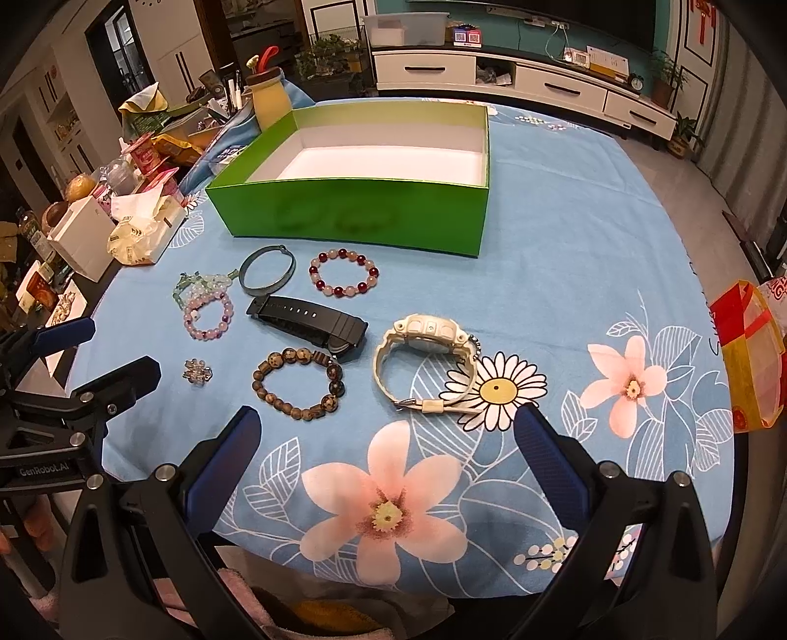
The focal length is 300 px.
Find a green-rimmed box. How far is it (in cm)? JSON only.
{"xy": [283, 187], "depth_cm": 23.5}
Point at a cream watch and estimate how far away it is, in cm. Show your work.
Location: (430, 334)
Edge pixels: (426, 413), (427, 315)
Size in the image = sqrt((427 - 426)^2 + (413 - 315)^2) = 98 px
Physical size ≈ 6.0 cm
Depth = focal length * physical size / size in the image = 300 * 6.0 / 98 = 18.4 cm
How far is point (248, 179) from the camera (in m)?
0.315
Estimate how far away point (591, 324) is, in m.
0.213
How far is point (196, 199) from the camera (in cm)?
37.7
